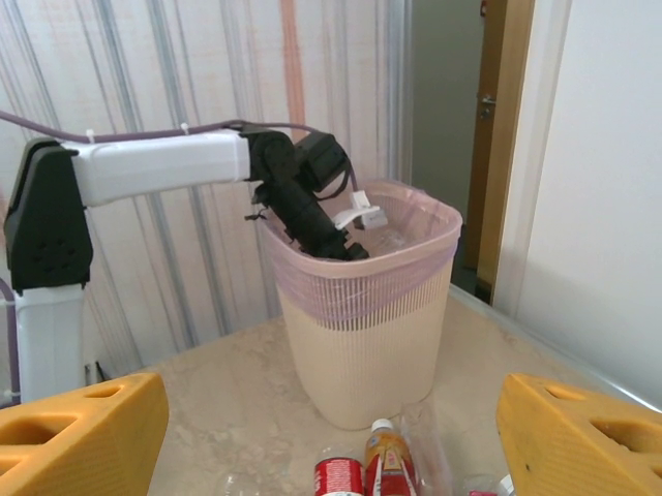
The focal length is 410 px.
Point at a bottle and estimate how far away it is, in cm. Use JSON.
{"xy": [389, 465], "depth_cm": 48.9}
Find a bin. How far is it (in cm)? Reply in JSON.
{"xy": [364, 319], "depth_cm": 49.9}
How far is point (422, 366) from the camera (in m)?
0.599
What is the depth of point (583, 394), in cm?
7.9
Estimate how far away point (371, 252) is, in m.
0.734
